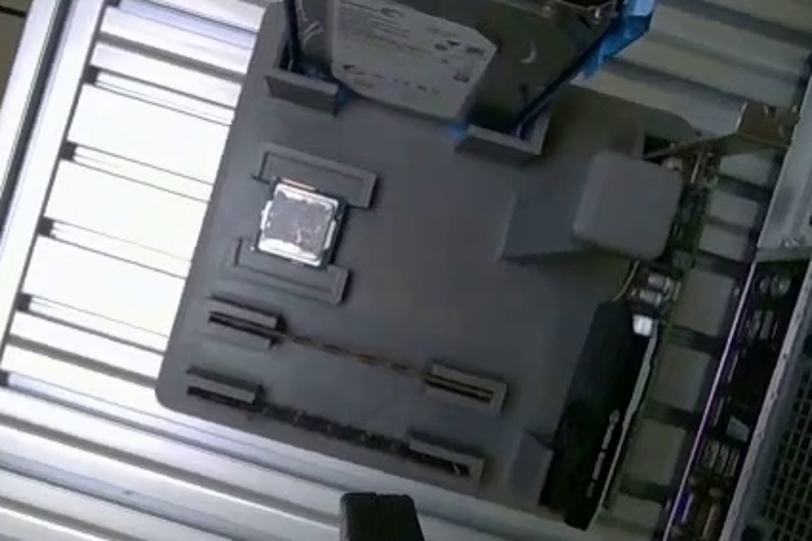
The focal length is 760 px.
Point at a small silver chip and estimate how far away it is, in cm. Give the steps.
Position in the image: (299, 220)
Endpoints: (262, 213), (335, 234)
Span in the image = sqrt((335 - 262)^2 + (234 - 213)^2) = 76 px
Real span: about 3.6 cm
Depth = focal length * real span / span in the image = 760 * 3.6 / 76 = 36.0 cm
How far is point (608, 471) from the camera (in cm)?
29.6
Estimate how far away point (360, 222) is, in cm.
36.5
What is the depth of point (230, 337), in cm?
35.8
